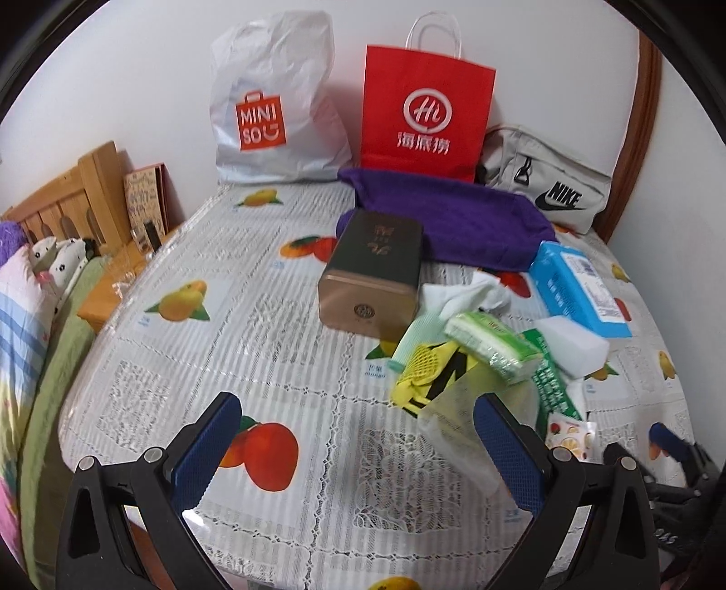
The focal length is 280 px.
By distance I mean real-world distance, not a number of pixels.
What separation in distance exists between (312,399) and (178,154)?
0.741 m

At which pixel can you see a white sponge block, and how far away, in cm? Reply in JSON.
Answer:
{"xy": [574, 346], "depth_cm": 20.0}

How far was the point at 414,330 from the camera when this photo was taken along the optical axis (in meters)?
0.231

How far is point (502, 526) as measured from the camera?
0.474 feet

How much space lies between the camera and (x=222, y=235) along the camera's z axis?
34.7 centimetres

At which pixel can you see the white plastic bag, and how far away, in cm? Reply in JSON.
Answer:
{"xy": [274, 95], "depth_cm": 30.9}

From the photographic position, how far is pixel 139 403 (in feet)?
0.599

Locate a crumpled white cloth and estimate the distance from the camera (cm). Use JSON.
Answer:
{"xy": [463, 293], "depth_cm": 22.7}

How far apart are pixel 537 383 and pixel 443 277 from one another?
0.537ft

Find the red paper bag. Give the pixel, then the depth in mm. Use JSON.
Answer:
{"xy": [426, 90], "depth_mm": 349}

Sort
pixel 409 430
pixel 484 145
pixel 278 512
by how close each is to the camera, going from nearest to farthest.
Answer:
pixel 278 512 < pixel 409 430 < pixel 484 145

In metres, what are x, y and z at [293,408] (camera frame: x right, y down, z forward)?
(-0.050, 0.072, 0.204)

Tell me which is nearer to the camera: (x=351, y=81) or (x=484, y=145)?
(x=351, y=81)

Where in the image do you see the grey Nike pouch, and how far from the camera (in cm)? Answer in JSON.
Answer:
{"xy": [545, 181], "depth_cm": 41.7}

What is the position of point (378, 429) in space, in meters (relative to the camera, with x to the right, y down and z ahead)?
(0.015, 0.086, 0.199)

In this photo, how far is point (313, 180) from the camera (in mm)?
465

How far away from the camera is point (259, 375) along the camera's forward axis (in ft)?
0.721

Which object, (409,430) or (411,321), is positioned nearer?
(409,430)

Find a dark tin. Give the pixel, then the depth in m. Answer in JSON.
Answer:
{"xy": [375, 267], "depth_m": 0.224}

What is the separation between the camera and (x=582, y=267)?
0.271 meters

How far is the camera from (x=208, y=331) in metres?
0.243

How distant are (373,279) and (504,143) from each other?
458 mm

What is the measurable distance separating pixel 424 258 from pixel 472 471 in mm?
252
